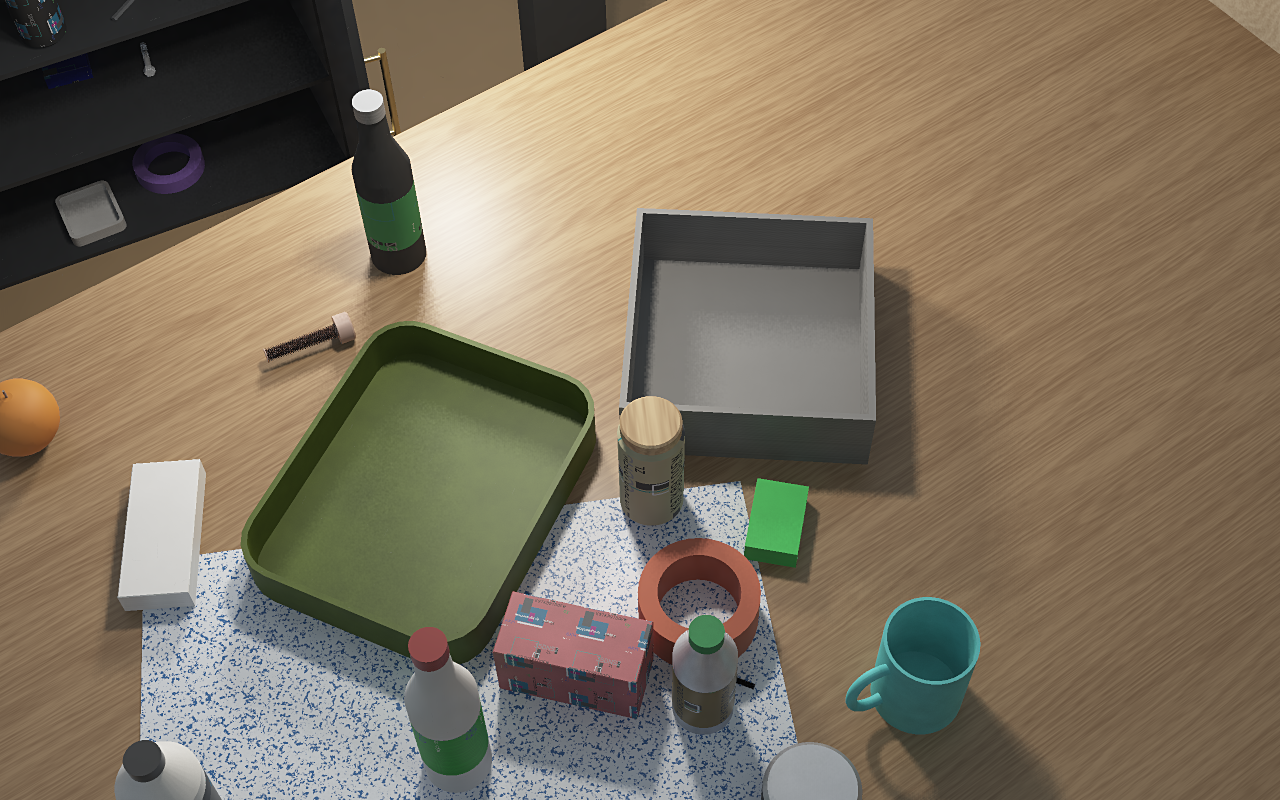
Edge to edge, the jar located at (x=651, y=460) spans 0.2 ft.
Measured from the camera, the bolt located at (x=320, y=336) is 5.6 ft away.
